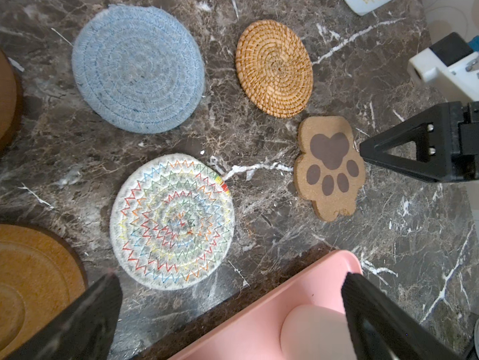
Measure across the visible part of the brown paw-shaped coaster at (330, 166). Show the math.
Actual size ~ 12.3 cm
Edge pixels: (329, 116), (329, 221)
Apparent size = 221 - 116 = 105 px
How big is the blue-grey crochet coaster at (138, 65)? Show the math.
Actual size ~ 10.7 cm
Edge pixels: (94, 109), (185, 27)
Apparent size = sqrt((185 - 94)**2 + (109 - 27)**2) = 122 px
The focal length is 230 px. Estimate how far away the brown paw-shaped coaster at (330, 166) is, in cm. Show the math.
Depth = focal length * actual size / apparent size = 230 * 12.3 / 105 = 26.9 cm
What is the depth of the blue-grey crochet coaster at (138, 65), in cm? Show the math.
Depth = focal length * actual size / apparent size = 230 * 10.7 / 122 = 20.2 cm
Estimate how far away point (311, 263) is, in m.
0.261
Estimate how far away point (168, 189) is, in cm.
19.3
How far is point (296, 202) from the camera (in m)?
0.258
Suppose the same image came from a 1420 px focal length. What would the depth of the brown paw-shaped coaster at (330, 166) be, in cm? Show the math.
Depth = focal length * actual size / apparent size = 1420 * 12.3 / 105 = 166.3 cm
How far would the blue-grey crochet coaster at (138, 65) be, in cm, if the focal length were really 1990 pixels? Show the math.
Depth = focal length * actual size / apparent size = 1990 * 10.7 / 122 = 174.5 cm
